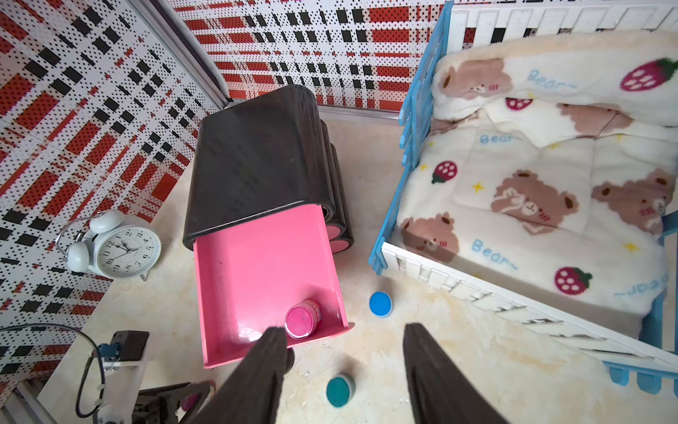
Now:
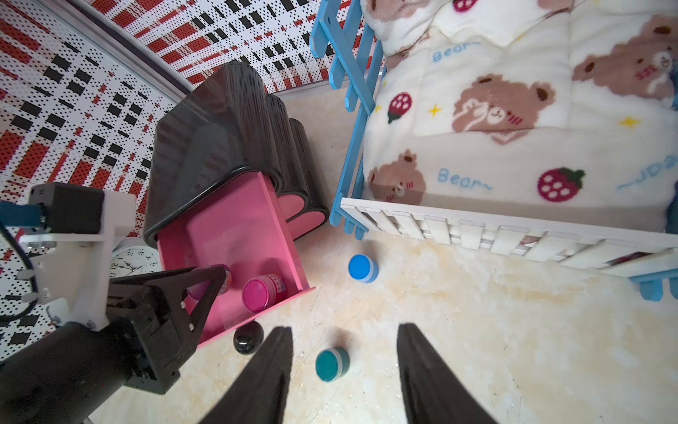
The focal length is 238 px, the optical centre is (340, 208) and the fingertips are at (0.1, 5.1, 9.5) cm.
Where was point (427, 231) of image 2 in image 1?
[449, 286]
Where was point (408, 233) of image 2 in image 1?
[428, 281]
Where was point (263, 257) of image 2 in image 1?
[306, 283]
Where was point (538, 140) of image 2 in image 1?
[560, 239]
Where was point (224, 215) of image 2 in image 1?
[269, 233]
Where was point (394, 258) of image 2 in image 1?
[409, 300]
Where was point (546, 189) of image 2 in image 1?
[561, 282]
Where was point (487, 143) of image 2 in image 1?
[518, 229]
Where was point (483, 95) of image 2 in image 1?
[521, 188]
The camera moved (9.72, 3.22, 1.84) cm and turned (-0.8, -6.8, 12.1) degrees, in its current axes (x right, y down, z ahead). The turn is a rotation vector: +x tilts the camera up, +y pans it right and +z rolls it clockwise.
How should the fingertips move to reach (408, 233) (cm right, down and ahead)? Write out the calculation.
Match in image 1: (428, 281)
Lens distortion: small
With the camera's turn undone = (428, 281) rotated by (0.8, 6.8, -12.1) degrees = (475, 257)
Shift in x = 475 - 408 = 67 px
Pixels from centre = 475 - 340 = 135 px
Depth = (focal length × move right - pixels from centre × move ahead) / shift = (238 × 9.72 - 135 × 1.84) / 67 = (2313.36 - 248.4) / 67 = 2064.96 / 67 = 30.8 cm
Right of the camera ≈ 8.7 cm
Down from the camera ≈ 3.0 cm
Offset = (right, down, depth) - fingertips = (8.7, 3.0, 30.8) - (0.1, 5.1, 9.5) = (8.6, -2.1, 21.3) cm
Between the fingers? no
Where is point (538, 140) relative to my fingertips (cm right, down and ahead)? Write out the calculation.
Match in image 1: (560, 239)
Lens distortion: small
With the camera's turn undone = (560, 239) rotated by (0.8, 6.8, -12.1) degrees = (621, 183)
Shift in x = 621 - 538 = 83 px
Pixels from centre = 621 - 340 = 281 px
Depth = (focal length × move right - pixels from centre × move ahead) / shift = (238 × 9.72 - 281 × 1.84) / 83 = (2313.36 - 517.04) / 83 = 1796.32 / 83 = 21.6 cm
Right of the camera ≈ 18.0 cm
Down from the camera ≈ -5.8 cm
Offset = (right, down, depth) - fingertips = (18.0, -5.8, 21.6) - (0.1, 5.1, 9.5) = (17.9, -10.9, 12.1) cm
Between the fingers? no
